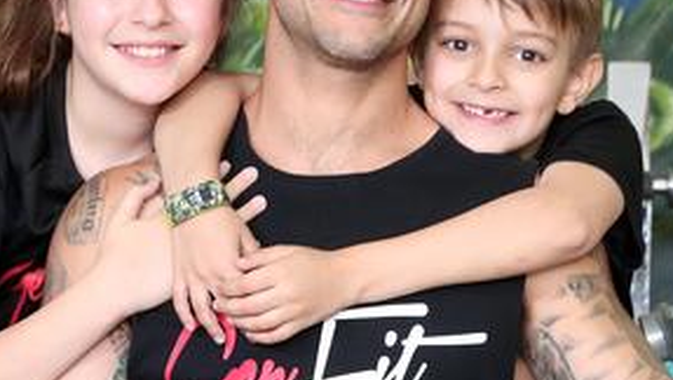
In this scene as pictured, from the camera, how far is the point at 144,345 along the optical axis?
2.50 metres

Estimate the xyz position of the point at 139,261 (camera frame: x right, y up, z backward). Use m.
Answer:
(-0.21, -0.08, -2.46)

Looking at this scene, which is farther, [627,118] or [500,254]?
[627,118]

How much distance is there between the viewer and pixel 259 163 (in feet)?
8.47

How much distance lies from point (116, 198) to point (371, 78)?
32 cm

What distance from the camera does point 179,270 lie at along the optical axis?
8.02ft

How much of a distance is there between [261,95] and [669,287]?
1.54 m

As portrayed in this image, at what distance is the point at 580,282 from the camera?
8.53ft

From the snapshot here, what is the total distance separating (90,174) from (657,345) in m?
0.80

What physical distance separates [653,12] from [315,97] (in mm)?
1516

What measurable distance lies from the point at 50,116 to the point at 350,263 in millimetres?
526

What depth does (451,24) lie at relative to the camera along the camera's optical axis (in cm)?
271

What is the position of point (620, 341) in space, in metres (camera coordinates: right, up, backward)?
(0.32, -0.17, -2.57)

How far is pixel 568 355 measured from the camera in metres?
2.57

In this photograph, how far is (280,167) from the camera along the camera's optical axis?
2.58 meters

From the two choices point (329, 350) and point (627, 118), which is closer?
point (329, 350)

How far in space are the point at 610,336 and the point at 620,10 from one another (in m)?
1.50

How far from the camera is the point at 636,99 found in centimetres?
325

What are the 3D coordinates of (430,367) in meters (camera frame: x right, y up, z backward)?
(0.10, -0.19, -2.47)

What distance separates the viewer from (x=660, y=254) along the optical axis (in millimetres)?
4005
